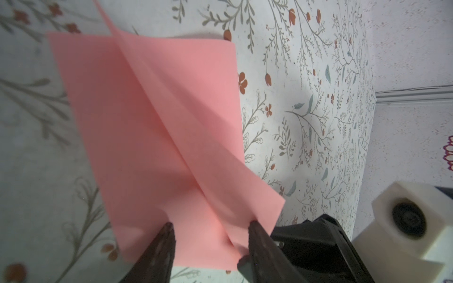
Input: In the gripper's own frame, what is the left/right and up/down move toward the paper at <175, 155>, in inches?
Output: 0.8in left and 1.5in up
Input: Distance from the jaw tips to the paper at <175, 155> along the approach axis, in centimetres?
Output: approximately 1.8cm
